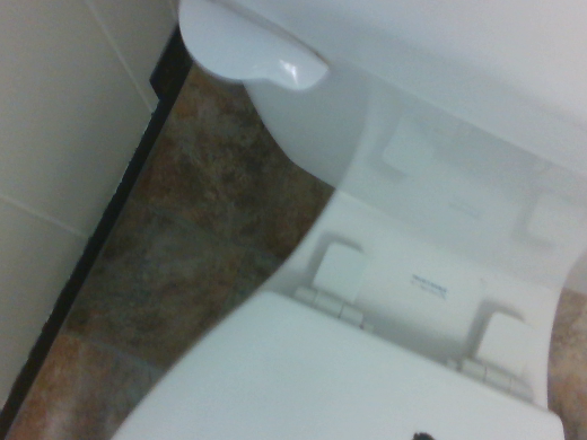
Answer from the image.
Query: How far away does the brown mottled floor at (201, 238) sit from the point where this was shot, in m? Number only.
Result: 0.966
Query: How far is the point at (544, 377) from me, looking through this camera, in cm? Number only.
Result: 55.7
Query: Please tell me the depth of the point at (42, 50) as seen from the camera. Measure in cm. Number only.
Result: 52.8
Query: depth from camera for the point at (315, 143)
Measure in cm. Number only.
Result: 46.4
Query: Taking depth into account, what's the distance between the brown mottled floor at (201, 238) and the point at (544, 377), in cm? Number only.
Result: 53.4
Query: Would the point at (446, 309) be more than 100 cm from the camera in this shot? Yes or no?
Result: no
